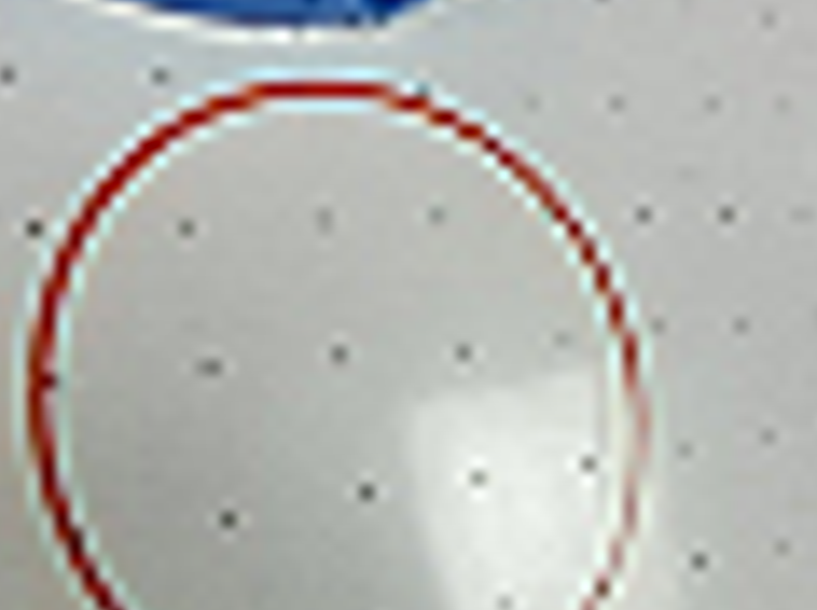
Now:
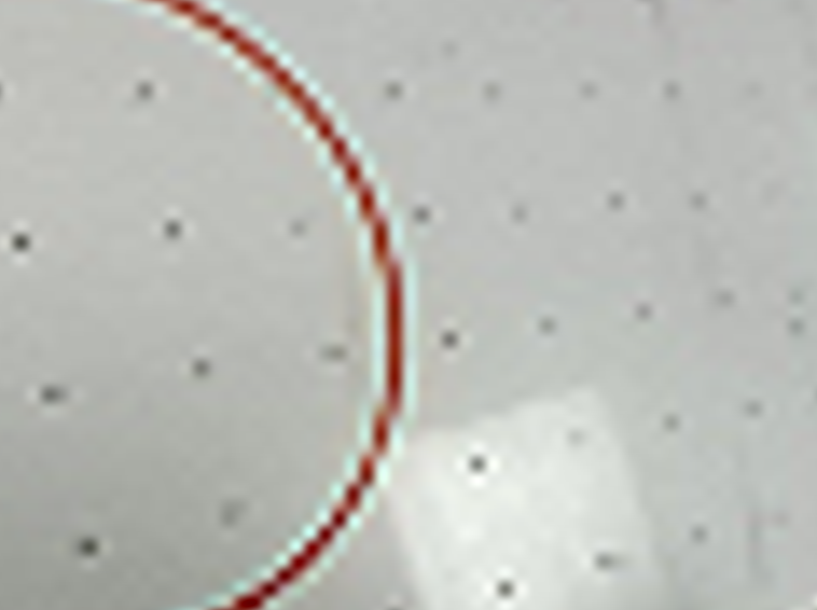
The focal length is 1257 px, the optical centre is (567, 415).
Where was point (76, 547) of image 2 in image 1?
out of view
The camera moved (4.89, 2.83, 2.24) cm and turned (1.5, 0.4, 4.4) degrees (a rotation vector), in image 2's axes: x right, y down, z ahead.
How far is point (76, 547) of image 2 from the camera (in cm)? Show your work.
In image 1: out of view, so can't triangulate
Estimated depth: about 21.0 cm
